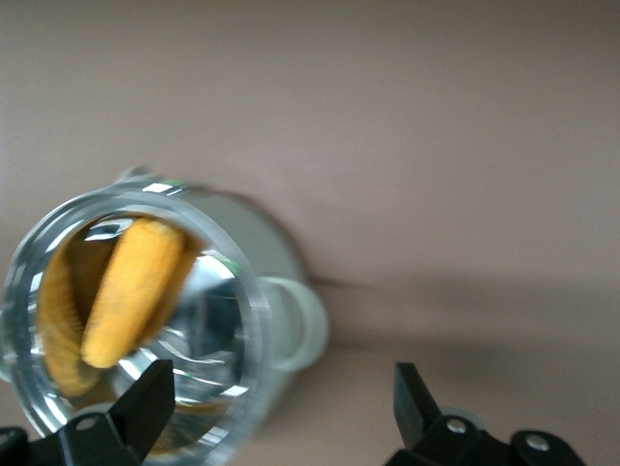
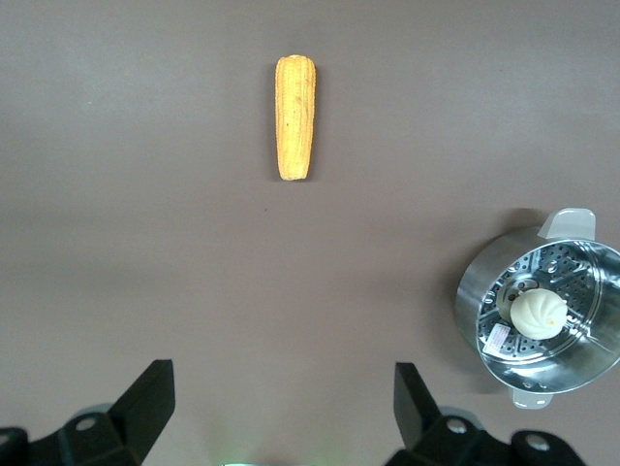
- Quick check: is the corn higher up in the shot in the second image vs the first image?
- yes
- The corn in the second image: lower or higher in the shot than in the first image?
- higher
